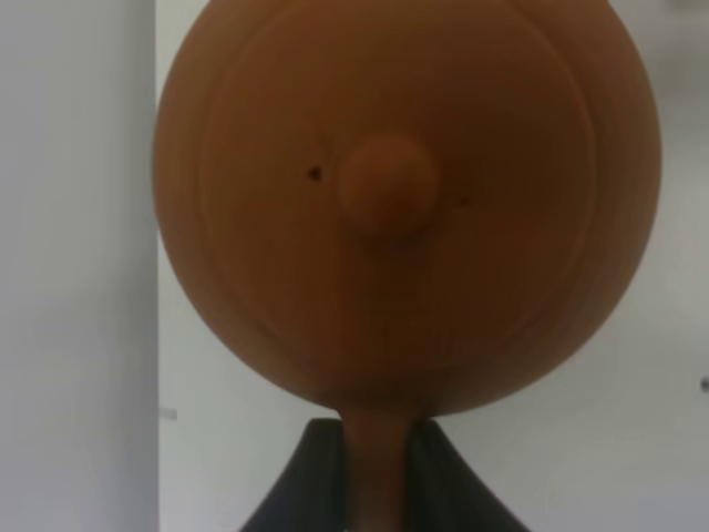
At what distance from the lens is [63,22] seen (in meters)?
0.218

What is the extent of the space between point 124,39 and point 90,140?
0.116ft

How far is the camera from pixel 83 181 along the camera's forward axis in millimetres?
222

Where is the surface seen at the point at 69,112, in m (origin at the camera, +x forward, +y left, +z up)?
(0.221, 0.092, 0.049)

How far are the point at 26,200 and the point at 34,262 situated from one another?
20mm

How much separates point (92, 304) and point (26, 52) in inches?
3.24

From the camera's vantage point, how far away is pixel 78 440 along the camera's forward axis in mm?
223

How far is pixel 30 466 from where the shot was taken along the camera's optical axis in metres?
0.218

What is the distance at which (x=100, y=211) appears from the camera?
0.731ft

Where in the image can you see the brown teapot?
[410,200]

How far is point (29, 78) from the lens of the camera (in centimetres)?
21.6

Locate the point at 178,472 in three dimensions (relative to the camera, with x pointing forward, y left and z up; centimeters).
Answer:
(22.9, 5.9, -7.0)

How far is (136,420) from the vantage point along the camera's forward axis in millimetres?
229

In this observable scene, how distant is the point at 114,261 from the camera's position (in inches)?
8.83

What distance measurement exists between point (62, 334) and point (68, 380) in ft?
0.050
